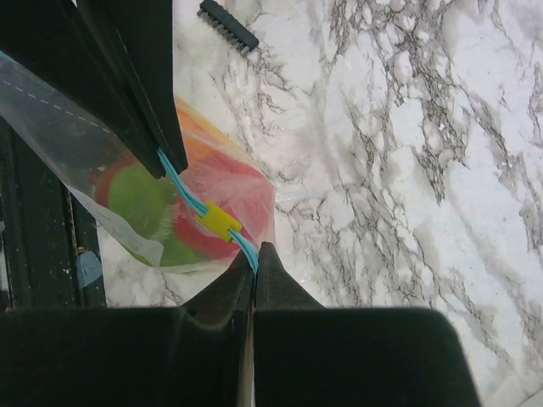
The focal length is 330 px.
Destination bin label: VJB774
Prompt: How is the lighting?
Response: Bright enough, fairly even

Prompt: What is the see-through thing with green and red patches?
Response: It looks like a clear plastic bag with colourful patches.

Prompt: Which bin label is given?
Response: The destination bin label is VJB774.

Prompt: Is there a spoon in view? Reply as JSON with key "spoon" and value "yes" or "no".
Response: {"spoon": "no"}

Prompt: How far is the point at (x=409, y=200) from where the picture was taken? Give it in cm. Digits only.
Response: 37.6

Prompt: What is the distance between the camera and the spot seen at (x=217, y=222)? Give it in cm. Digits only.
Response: 11.2

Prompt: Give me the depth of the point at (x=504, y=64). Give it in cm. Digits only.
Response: 40.1

